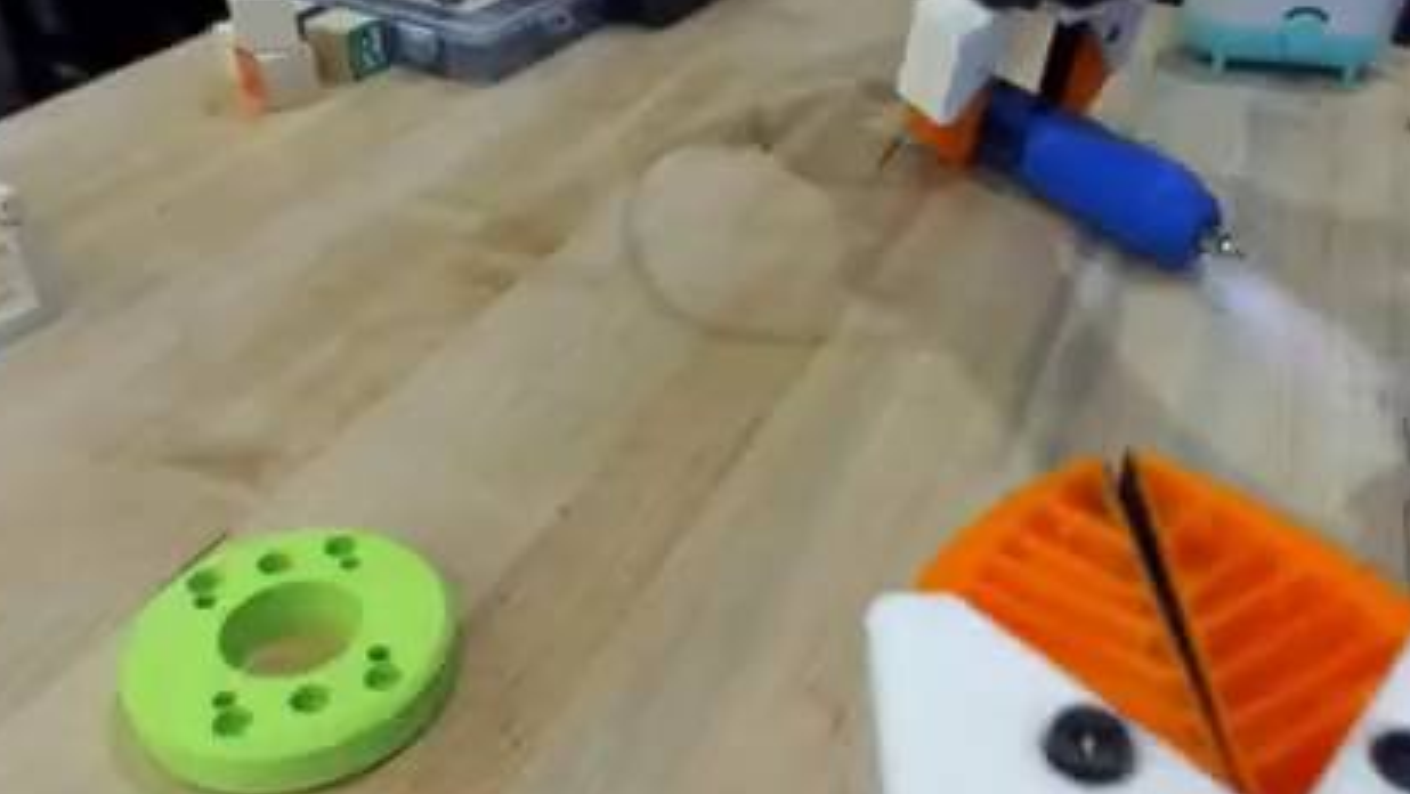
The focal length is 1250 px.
(1) Width of the distant screwdriver greater than 9.6 centimeters?
A. Yes
B. No
Solution: B. No
(2) Estimate the distance that separates the disc at column 289, row 648 and the distant screwdriver at column 1103, row 172.
A. 24.5 centimeters
B. 40.7 centimeters
Solution: B. 40.7 centimeters
(3) Hey, which is nearer the camera, the disc or the distant screwdriver?
A. the disc
B. the distant screwdriver
Solution: A. the disc
